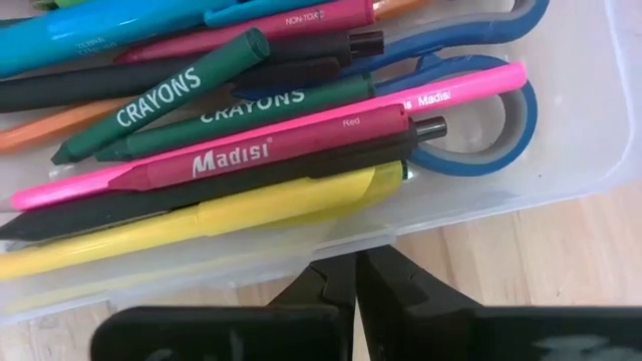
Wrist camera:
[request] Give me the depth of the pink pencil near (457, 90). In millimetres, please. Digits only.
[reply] 85
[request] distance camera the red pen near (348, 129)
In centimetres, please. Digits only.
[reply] 8.1
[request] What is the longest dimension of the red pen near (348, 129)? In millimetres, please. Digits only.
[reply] 81
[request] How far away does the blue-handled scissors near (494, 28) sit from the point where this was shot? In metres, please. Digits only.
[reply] 0.092
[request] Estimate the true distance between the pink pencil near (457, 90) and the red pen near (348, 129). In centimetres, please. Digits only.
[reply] 3.1
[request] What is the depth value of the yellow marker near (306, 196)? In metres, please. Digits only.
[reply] 0.083
